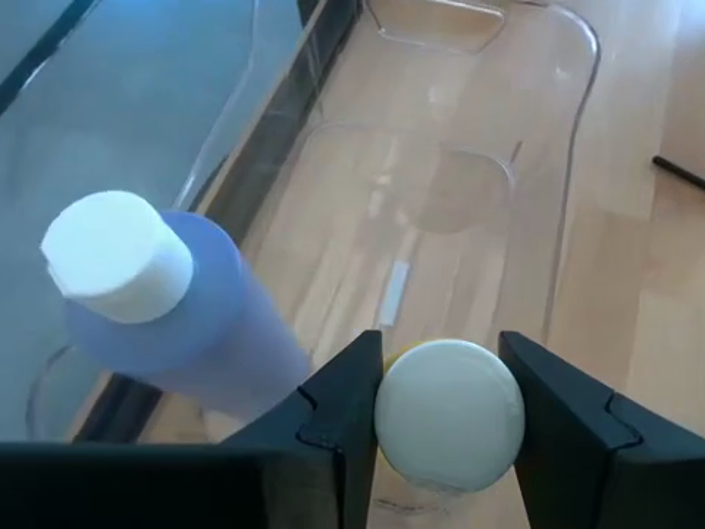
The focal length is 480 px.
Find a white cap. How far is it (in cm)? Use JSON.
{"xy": [119, 259], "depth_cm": 10.6}
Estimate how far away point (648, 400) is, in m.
0.259
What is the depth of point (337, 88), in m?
0.342
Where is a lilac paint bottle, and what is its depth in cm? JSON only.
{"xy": [172, 316], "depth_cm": 12.3}
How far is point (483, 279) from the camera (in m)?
0.286
